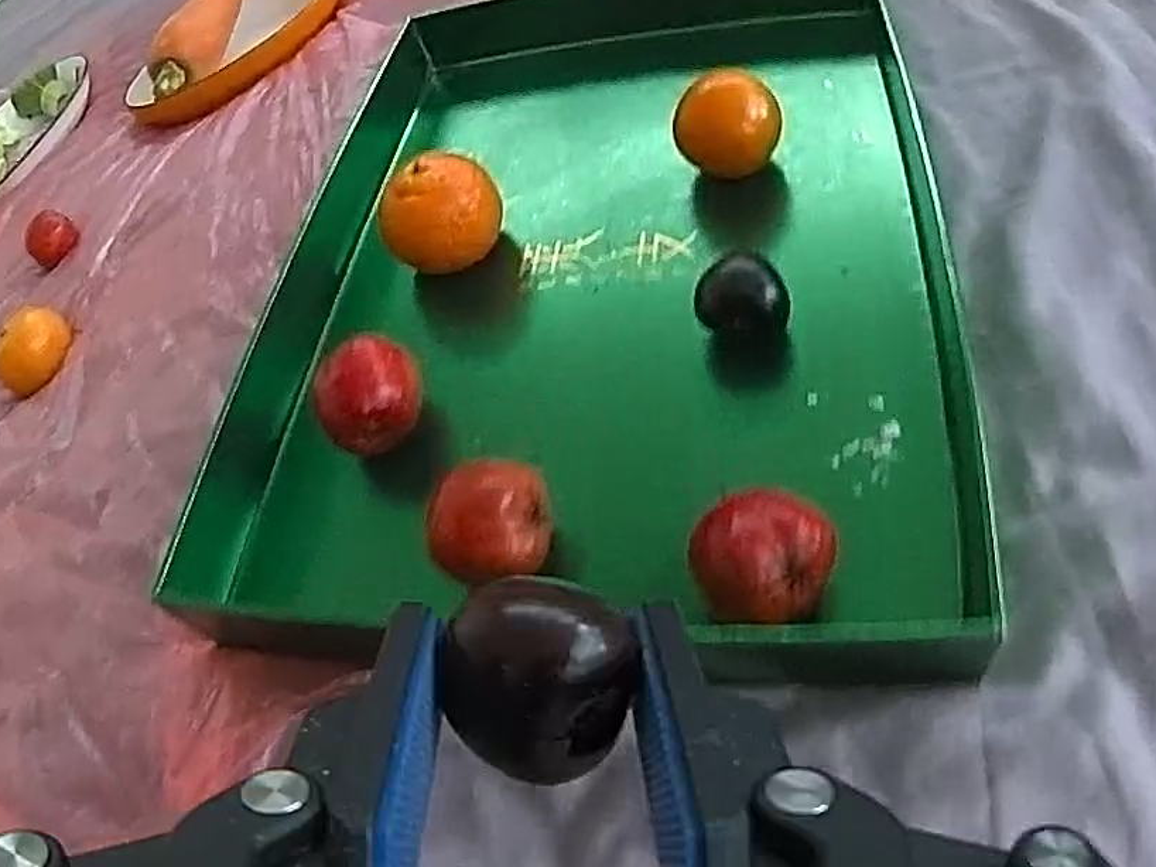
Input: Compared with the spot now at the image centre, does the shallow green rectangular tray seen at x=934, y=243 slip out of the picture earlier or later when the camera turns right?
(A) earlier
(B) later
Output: B
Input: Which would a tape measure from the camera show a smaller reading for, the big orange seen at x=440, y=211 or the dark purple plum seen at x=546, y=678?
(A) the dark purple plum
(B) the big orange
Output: A
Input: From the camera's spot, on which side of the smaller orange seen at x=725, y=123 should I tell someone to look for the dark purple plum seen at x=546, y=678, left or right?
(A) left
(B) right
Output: A
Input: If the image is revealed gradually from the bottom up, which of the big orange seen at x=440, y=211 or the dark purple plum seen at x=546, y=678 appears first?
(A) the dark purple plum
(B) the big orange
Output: A
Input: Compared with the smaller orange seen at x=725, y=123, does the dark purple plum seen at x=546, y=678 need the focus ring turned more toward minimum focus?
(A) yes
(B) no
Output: A
